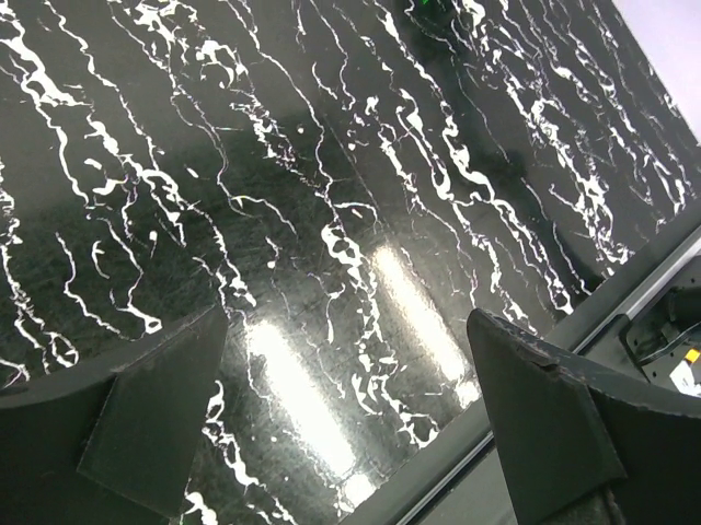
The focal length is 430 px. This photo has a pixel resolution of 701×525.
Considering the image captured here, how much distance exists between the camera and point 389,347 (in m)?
0.364

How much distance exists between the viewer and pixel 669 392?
0.266 ft

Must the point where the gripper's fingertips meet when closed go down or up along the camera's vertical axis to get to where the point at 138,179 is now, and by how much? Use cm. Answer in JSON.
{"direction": "up", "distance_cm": 8.5}

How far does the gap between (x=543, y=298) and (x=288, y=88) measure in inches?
12.78

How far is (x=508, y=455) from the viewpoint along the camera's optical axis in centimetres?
11.5

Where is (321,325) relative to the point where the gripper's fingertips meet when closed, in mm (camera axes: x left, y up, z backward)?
(23, -28, -198)

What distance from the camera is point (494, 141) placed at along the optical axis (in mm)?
460

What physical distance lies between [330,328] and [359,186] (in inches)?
5.19

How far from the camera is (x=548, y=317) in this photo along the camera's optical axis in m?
0.435

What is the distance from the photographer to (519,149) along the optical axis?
471 millimetres

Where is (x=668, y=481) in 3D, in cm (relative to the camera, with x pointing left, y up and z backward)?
(-4.4, -3.0, -5.9)

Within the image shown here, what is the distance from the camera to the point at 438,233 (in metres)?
0.408

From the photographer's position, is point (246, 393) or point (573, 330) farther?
point (573, 330)

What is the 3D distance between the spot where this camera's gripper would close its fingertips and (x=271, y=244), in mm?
211

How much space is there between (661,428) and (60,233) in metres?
0.343

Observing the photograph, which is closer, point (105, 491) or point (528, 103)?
point (105, 491)

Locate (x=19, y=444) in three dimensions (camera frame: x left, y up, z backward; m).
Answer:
(0.046, -0.025, -0.058)

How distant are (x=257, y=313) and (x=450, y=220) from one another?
0.676ft

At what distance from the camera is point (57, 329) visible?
0.281 meters

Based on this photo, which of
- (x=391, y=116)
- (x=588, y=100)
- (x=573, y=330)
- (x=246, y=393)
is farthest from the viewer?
(x=588, y=100)

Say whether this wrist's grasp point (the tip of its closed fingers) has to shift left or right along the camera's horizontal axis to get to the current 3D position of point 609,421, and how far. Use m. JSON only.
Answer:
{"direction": "right", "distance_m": 0.045}

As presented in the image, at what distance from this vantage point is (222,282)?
326 mm

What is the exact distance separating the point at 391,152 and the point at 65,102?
0.881 ft

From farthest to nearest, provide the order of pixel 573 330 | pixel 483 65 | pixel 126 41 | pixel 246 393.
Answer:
1. pixel 483 65
2. pixel 573 330
3. pixel 126 41
4. pixel 246 393

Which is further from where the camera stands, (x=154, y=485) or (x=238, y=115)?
(x=238, y=115)

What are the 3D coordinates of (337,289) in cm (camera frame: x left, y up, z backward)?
(1.2, -1.9, -35.9)

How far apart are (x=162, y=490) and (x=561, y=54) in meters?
0.624
